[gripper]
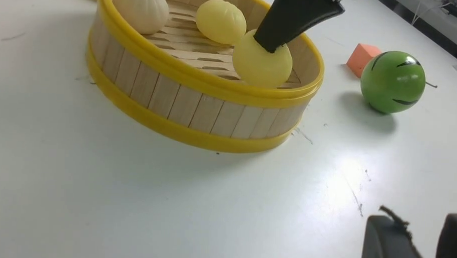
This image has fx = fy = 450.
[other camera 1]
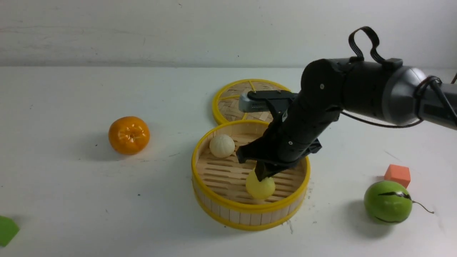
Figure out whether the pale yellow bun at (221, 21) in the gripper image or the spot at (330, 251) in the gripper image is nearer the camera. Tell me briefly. The spot at (330, 251) in the gripper image.
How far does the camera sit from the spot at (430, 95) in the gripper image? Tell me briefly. 713 millimeters, roughly.
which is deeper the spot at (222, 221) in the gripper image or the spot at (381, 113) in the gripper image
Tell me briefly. The spot at (381, 113) in the gripper image is the more distant one.
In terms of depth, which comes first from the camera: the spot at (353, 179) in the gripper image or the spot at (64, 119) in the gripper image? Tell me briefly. The spot at (64, 119) in the gripper image, it seems.
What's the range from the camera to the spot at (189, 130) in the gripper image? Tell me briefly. Roughly 375 millimeters from the viewpoint.
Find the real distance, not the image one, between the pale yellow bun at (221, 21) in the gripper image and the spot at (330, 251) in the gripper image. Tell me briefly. It comes to 254 millimeters.
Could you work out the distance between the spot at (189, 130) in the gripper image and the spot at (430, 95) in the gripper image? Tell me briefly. I'd say 493 millimeters.
